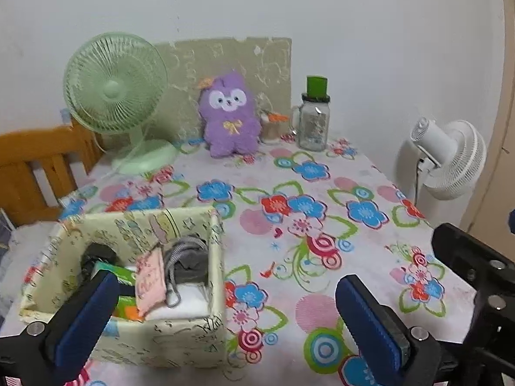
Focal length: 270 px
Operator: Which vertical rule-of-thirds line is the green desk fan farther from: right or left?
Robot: Right.
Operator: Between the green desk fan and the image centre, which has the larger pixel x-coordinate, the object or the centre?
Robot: The centre.
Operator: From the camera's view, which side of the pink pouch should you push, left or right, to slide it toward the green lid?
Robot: Left.
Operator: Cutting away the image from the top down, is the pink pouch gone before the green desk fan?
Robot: No.
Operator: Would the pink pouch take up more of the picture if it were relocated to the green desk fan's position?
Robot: No.
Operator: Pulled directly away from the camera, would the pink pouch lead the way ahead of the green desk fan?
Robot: No.
